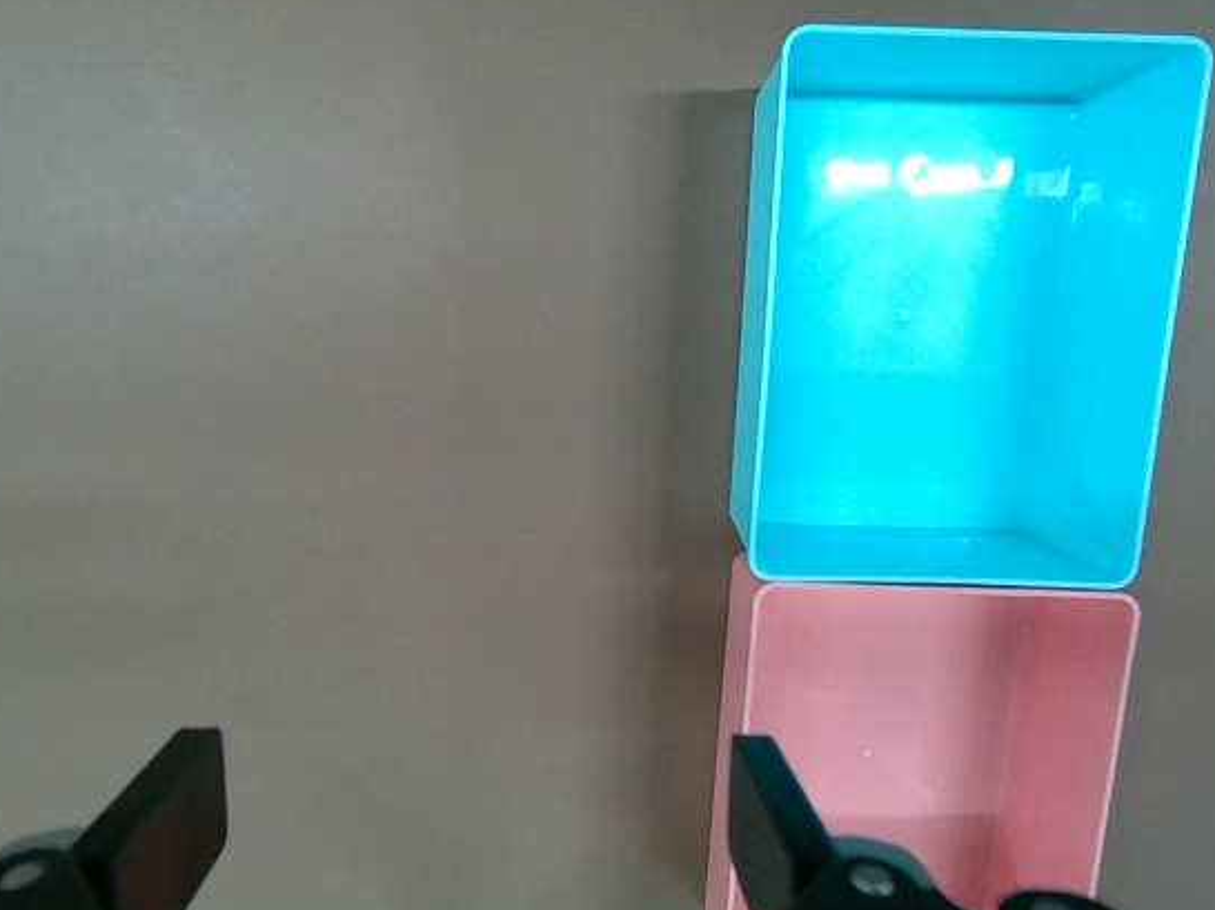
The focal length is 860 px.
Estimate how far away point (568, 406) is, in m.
0.608
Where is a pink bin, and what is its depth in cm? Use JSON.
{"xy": [944, 719], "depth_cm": 64.0}
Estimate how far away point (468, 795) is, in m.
0.654
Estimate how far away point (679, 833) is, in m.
0.659
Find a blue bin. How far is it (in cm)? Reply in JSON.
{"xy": [969, 196], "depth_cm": 58.8}
